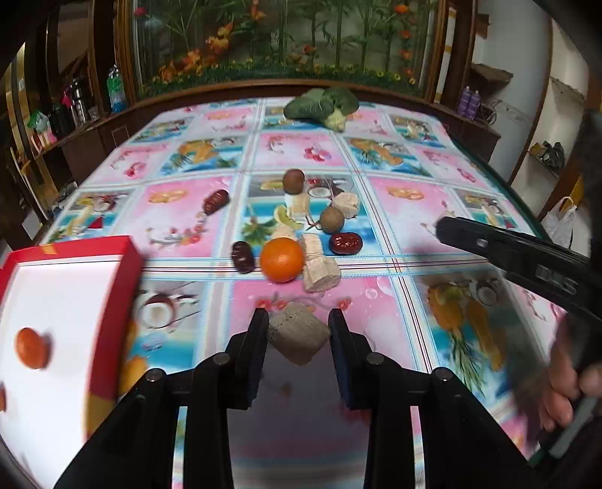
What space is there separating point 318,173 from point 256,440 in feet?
0.896

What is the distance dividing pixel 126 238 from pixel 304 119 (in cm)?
41.7

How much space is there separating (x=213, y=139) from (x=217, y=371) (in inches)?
15.25

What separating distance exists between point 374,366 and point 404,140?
465 millimetres

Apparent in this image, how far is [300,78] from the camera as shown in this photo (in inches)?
39.13

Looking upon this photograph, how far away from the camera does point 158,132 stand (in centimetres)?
38.4

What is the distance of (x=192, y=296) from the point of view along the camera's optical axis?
0.159 m

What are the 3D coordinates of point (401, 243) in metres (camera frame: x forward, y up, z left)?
(0.204, 0.010, -0.097)

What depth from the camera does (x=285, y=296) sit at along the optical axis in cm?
16.4

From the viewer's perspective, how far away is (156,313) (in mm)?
146

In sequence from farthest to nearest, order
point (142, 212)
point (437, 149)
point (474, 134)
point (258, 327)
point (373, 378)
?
point (474, 134) > point (437, 149) > point (142, 212) > point (258, 327) > point (373, 378)

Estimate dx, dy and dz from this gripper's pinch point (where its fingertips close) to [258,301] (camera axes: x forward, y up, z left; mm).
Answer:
(30, 1, 28)

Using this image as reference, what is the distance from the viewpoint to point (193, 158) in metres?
0.302

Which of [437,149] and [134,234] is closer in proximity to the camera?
[134,234]

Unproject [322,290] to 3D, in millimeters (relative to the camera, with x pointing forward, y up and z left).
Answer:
(168, -27, -18)

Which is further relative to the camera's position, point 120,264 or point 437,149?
point 437,149

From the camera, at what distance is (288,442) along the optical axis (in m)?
0.098

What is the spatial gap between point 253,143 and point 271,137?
0.038 m

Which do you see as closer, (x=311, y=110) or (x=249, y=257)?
(x=249, y=257)

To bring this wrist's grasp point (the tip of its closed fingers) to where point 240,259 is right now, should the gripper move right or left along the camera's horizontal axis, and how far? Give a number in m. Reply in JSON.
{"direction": "left", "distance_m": 0.043}

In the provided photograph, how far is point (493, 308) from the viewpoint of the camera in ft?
0.516

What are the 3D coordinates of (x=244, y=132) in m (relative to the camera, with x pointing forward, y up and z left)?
(0.367, 0.218, 0.097)

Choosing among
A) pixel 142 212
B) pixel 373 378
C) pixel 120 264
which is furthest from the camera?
pixel 142 212

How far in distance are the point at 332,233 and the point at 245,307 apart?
9.8 centimetres

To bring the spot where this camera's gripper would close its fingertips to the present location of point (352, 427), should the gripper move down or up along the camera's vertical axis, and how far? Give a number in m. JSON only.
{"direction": "down", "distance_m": 0.066}

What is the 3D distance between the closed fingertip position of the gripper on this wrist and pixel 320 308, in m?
0.033

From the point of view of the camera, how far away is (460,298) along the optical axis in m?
0.166
